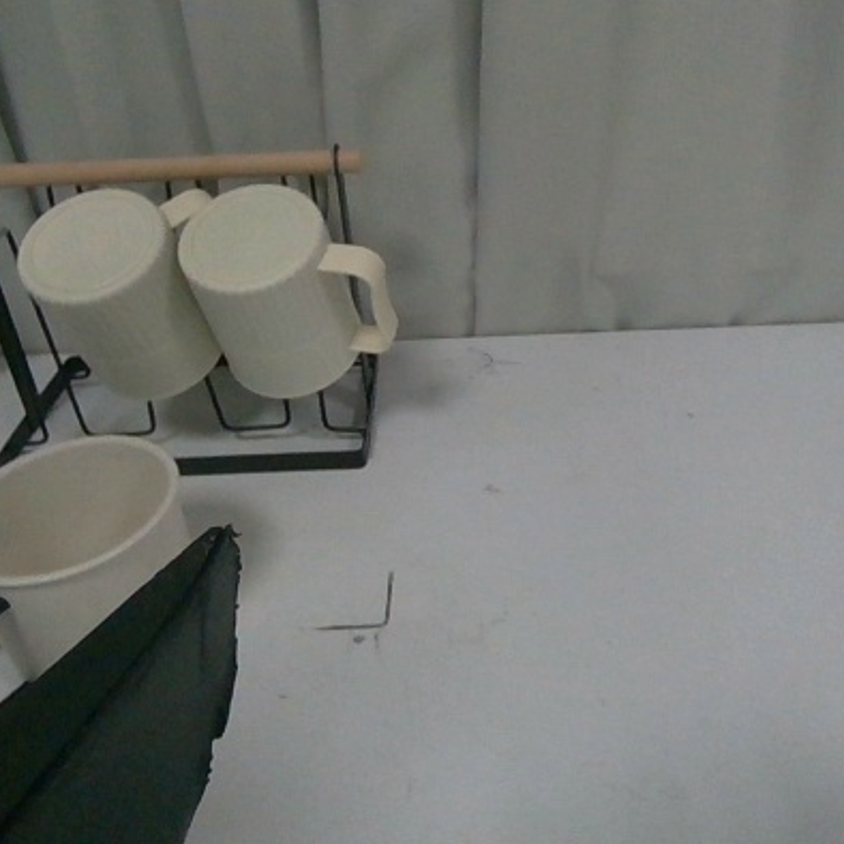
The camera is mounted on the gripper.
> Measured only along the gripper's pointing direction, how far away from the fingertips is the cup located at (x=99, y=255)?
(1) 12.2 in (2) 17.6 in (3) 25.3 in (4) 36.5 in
1
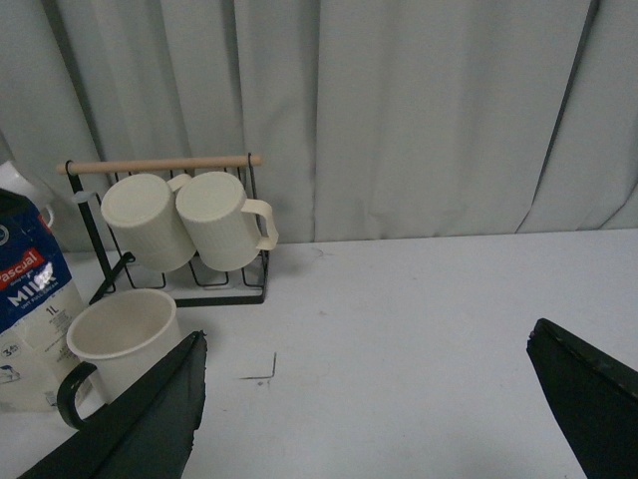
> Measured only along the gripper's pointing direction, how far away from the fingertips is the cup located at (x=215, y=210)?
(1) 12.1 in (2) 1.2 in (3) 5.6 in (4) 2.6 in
1
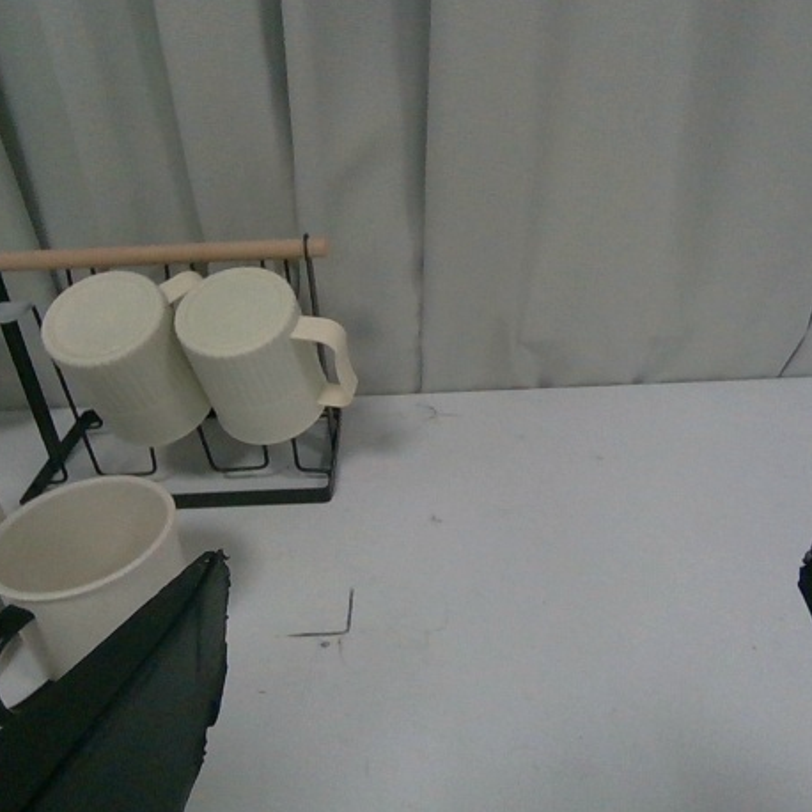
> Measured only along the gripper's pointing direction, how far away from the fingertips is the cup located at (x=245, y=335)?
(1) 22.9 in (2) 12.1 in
2
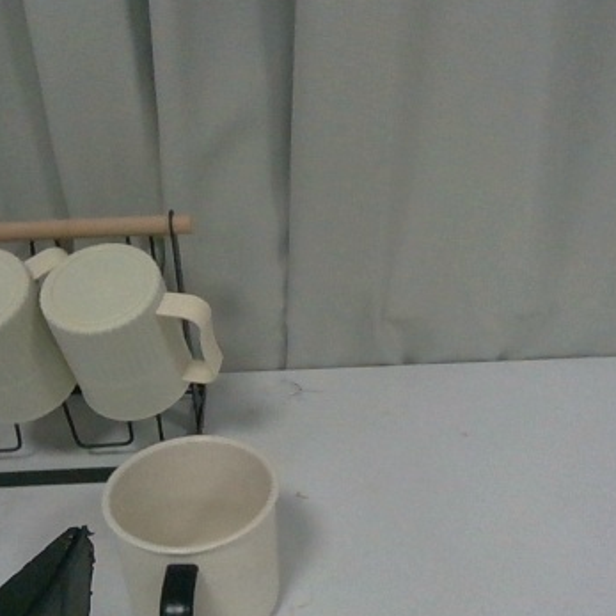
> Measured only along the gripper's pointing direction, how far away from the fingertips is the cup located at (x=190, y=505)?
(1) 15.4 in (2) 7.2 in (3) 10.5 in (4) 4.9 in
3
